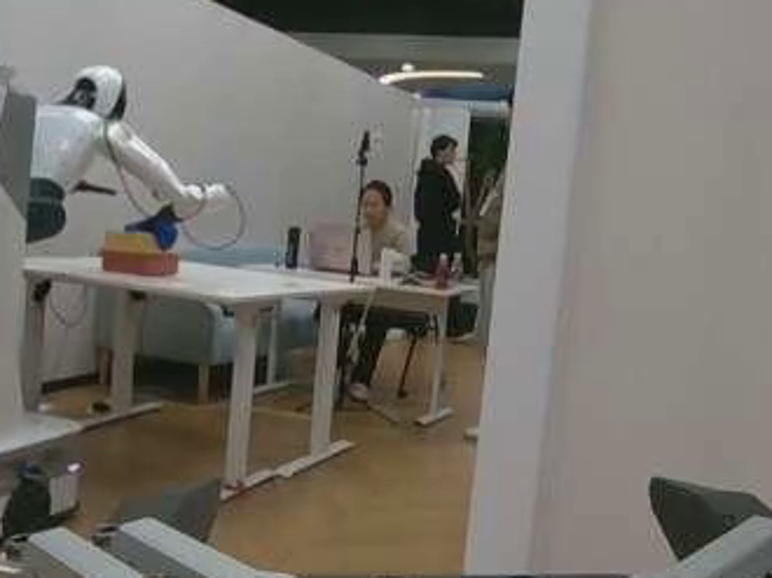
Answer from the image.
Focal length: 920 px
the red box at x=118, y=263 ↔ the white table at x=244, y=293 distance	482 mm
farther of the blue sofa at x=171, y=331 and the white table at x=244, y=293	The blue sofa
